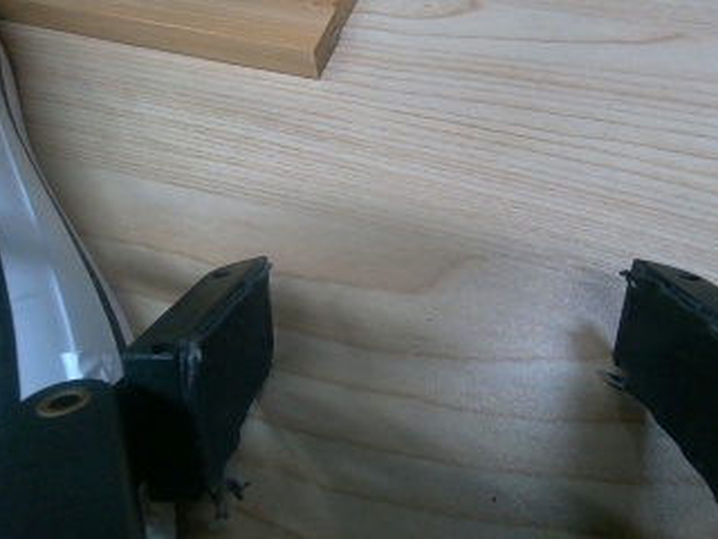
Is it the case that the surface at 436,64 lies farther from the camera than the surface at 153,212? Write 1 for yes and 0 for no. 1
The surface at 277,288 or the surface at 562,513: which one is farther away from the camera? The surface at 277,288
Say how far the surface at 602,59 is from the surface at 277,288. I need it in centimeters. About 12 cm
The surface at 153,212 from the surface at 232,66, distance? I need it in centimeters. About 6 cm
Kindly provide the distance between the surface at 54,369 and the surface at 436,64. I need it in centimeters. About 13 cm
How far does the surface at 602,59 lie from the point of view of this shot? I need it in centimeters. About 15 cm
